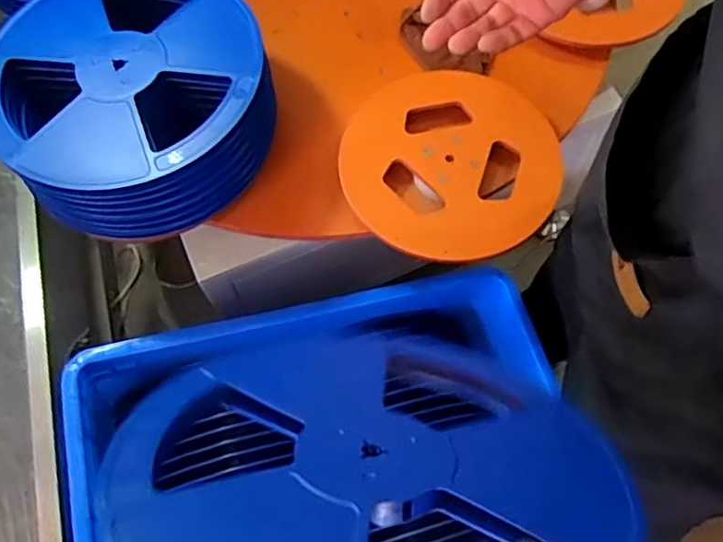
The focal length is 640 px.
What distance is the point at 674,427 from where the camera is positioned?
40.9cm

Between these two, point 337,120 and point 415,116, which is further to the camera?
point 337,120

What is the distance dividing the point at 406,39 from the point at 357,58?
0.08 meters

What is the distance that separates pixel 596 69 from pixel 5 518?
93.7cm

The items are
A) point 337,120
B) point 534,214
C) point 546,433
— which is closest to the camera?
point 546,433

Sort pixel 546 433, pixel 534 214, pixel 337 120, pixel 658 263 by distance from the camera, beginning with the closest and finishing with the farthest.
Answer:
1. pixel 658 263
2. pixel 546 433
3. pixel 534 214
4. pixel 337 120

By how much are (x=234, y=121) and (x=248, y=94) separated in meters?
0.04

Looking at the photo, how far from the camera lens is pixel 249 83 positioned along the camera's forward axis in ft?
2.29

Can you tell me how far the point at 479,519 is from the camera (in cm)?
37.8

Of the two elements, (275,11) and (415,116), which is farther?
(275,11)

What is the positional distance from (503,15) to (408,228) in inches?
13.39

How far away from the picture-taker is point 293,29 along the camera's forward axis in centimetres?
93.3

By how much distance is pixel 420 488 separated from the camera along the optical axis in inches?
15.17

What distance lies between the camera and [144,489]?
0.37m

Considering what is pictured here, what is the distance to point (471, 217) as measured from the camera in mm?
768

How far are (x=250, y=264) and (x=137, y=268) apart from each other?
520 millimetres

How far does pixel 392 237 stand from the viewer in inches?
29.94

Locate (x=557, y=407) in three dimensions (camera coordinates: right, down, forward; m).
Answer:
(0.148, 0.103, 0.488)

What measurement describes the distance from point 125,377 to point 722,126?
29.78 inches

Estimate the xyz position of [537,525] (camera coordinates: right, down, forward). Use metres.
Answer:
(0.100, 0.144, 0.368)

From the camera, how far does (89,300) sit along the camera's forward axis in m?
1.28

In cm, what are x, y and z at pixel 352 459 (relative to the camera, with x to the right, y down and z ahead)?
(-0.6, 11.9, 40.7)

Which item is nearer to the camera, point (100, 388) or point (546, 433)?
point (546, 433)
